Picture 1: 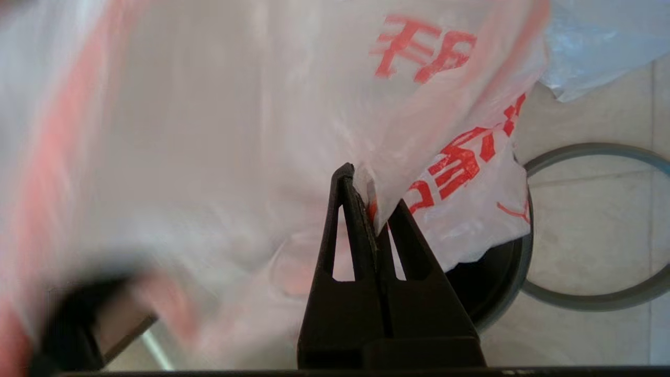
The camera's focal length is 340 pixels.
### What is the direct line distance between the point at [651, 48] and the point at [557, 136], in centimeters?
about 14 centimeters

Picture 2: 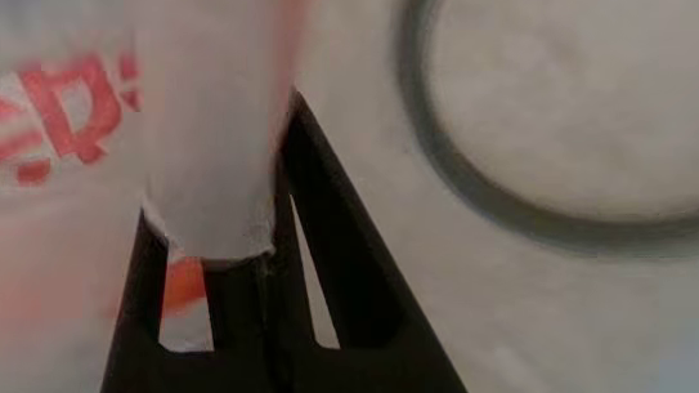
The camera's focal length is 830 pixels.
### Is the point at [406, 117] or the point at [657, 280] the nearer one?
the point at [406, 117]

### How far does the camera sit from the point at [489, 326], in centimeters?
about 53 centimeters

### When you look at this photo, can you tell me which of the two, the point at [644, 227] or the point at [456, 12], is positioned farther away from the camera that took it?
the point at [644, 227]

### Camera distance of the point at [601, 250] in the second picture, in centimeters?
about 51 centimeters

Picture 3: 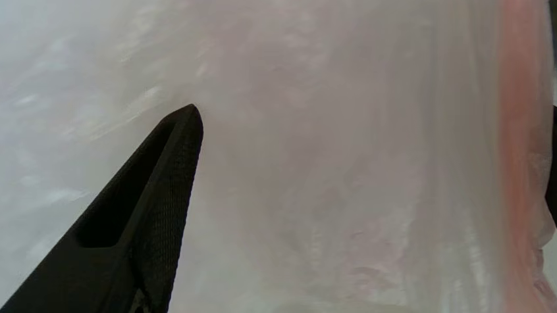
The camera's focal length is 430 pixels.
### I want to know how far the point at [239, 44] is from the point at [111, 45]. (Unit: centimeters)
about 6 centimeters

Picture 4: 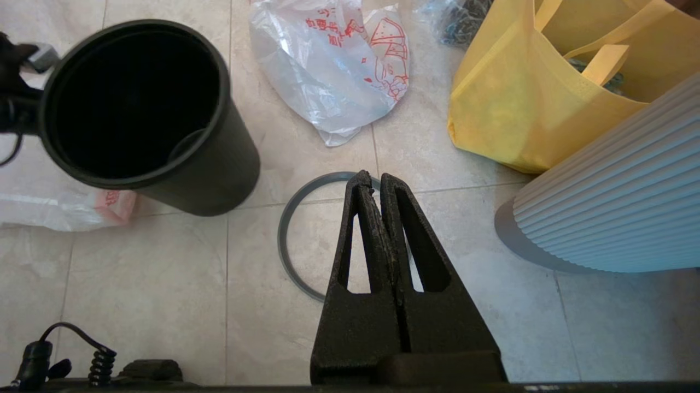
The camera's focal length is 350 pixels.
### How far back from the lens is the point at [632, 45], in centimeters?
about 43 centimeters

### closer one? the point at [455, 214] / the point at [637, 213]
the point at [637, 213]

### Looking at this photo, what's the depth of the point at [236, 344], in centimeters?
about 60 centimeters

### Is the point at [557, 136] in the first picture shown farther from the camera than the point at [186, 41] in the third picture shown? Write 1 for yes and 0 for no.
1

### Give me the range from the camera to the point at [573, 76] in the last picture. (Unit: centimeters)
about 39 centimeters

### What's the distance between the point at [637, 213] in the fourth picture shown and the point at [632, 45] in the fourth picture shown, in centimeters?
about 23 centimeters

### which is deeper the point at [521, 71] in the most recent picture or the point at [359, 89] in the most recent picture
the point at [359, 89] in the most recent picture

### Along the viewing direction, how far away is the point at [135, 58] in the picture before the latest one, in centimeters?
about 20 centimeters

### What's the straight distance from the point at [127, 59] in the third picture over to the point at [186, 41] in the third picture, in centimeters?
about 3 centimeters

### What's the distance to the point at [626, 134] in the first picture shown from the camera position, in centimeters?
about 42 centimeters

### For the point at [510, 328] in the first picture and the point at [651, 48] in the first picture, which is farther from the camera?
the point at [510, 328] in the first picture

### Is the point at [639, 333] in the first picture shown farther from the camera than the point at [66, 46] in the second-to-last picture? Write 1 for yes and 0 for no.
1

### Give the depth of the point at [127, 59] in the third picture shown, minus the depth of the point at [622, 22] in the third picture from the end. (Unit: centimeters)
-24 centimeters

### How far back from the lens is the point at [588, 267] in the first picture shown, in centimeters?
about 49 centimeters

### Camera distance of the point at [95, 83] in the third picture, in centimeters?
about 21 centimeters

